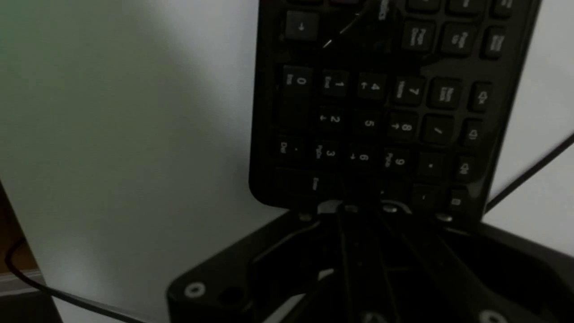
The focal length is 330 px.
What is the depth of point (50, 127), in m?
0.20
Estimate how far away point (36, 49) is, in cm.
19.1
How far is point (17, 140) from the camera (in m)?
0.21
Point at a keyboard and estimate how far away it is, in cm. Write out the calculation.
Location: (387, 75)
Opposite edges: (254, 97), (510, 113)
Size in pixels = √((510 − 254)² + (113 − 97)²) = 256 px
Physical size ≈ 13.5 cm
Distance from the camera = focal length × physical size / size in pixels = 330 × 13.5 / 256 = 17.4 cm
